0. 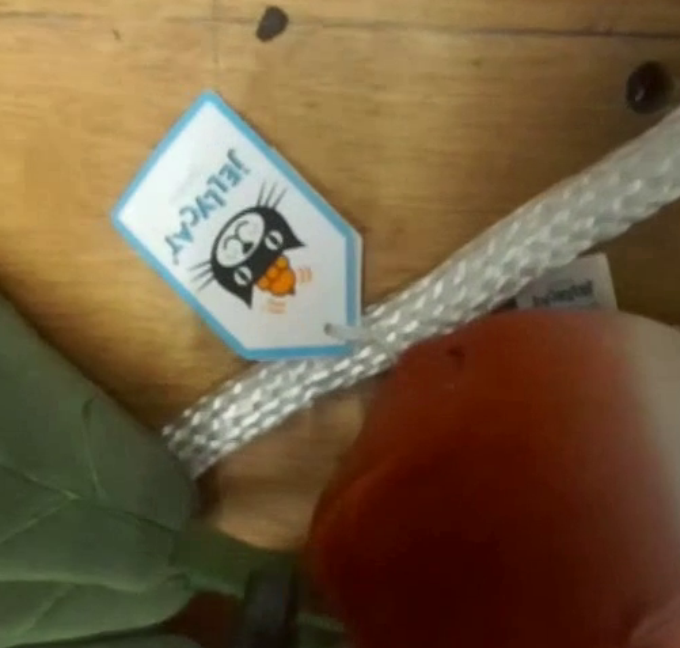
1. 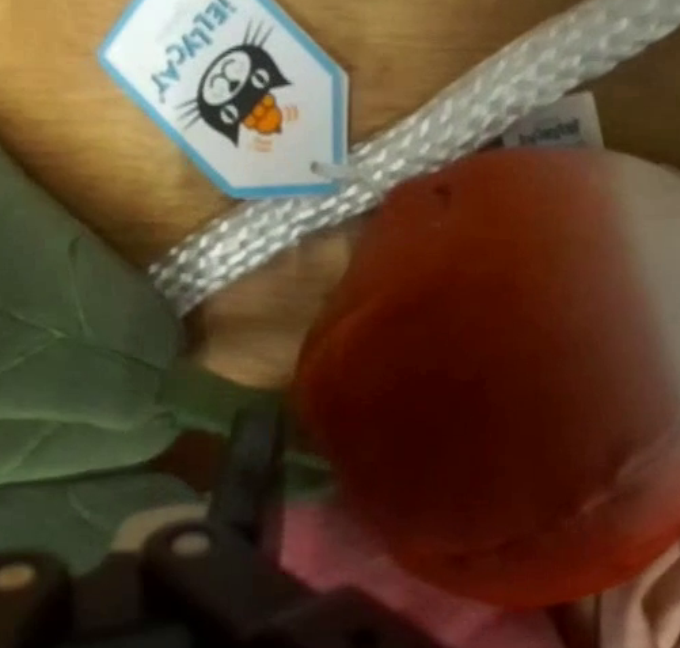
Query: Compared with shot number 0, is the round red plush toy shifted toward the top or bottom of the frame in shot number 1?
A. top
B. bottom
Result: A.
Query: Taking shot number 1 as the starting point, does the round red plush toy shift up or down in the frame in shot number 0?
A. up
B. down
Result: B.
